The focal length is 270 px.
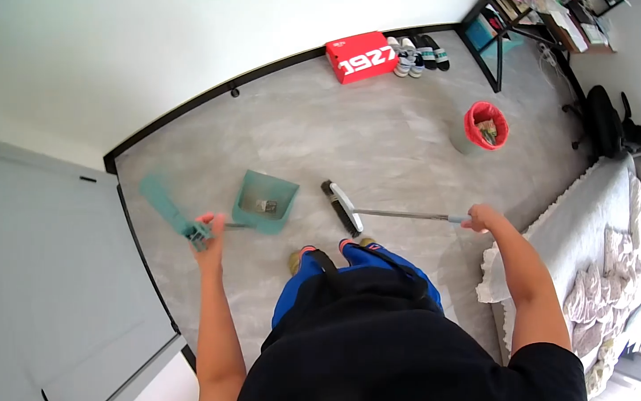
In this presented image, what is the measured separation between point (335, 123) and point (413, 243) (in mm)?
752

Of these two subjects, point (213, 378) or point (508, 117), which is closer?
point (213, 378)

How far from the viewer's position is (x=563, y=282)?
89.0cm

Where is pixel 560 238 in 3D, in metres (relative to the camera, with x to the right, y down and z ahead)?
(1.245, 0.161, 0.989)

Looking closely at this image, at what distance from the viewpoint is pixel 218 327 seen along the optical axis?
377 mm

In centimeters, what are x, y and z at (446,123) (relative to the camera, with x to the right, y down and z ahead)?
(74.9, -47.6, 146.2)

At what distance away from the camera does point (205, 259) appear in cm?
43.9

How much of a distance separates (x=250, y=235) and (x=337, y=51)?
1062 mm

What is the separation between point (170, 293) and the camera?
1223mm

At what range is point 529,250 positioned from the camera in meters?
0.360

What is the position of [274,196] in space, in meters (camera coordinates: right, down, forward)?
(-0.221, -0.023, 1.307)

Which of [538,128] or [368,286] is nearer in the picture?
[368,286]

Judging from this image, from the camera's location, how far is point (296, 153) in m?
1.319

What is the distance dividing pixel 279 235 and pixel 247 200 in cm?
23.5

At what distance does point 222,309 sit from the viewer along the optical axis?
413mm

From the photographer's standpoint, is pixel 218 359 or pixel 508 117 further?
pixel 508 117

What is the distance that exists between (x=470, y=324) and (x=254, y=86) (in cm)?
194.6

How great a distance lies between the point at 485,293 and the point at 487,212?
890 mm

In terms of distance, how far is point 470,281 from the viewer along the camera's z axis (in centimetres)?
133.0

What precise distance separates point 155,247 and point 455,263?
5.466ft

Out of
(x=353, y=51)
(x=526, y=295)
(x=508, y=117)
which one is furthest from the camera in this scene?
(x=508, y=117)

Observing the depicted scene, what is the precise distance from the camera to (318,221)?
131.7 centimetres

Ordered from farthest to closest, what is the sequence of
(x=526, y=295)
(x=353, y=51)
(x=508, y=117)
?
(x=508, y=117) → (x=353, y=51) → (x=526, y=295)
